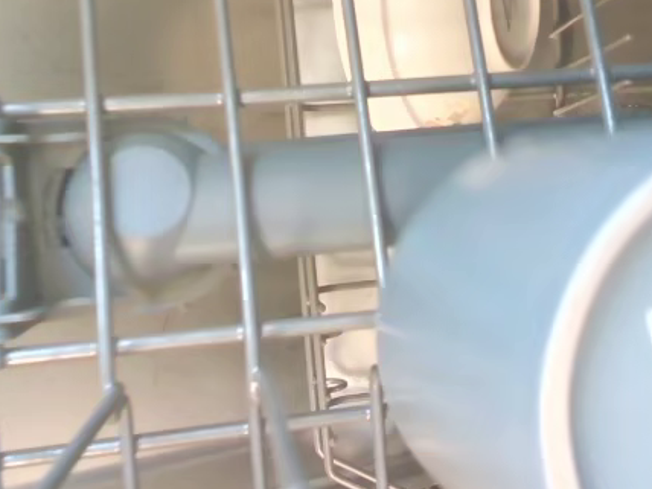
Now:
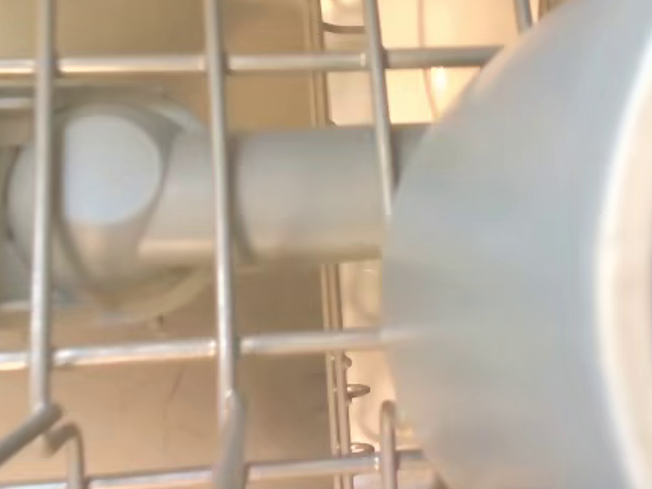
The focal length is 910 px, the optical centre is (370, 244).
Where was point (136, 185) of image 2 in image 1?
[171, 202]
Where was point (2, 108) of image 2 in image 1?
[58, 141]
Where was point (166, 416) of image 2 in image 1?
[160, 359]
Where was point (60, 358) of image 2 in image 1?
[121, 347]
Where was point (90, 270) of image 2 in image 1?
[137, 271]
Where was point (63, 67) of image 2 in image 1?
[107, 107]
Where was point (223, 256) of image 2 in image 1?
[245, 261]
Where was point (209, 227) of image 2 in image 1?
[231, 235]
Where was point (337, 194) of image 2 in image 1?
[333, 204]
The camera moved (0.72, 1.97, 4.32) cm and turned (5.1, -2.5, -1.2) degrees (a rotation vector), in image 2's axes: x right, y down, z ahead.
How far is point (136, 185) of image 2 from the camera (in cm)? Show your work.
In image 1: (171, 202)
Lens distortion: small
With the camera's turn undone = (171, 202) rotated by (-5.1, 2.5, 1.2) degrees = (212, 279)
Disparity in y = 279 − 185 = 94 px
Pixels from centre = 279 − 244 = 35 px
Depth = (focal length × move down − pixels from centre × move ahead) / disparity = (910 × 1.97 − 35 × 4.32) / 94 = (1792.7 − 151.2) / 94 = 1641.5 / 94 = 17.5 cm
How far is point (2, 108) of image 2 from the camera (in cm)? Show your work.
In image 1: (58, 141)
Lens distortion: small
With the camera's turn undone = (58, 141) rotated by (-5.1, 2.5, 1.2) degrees = (105, 217)
Disparity in y = 217 − 108 = 109 px
Pixels from centre = 217 − 244 = -27 px
Depth = (focal length × move down − pixels from centre × move ahead) / disparity = (910 × 1.97 − (-27) × 4.32) / 109 = (1792.7 − (-116.64)) / 109 = 1909.34 / 109 = 17.5 cm
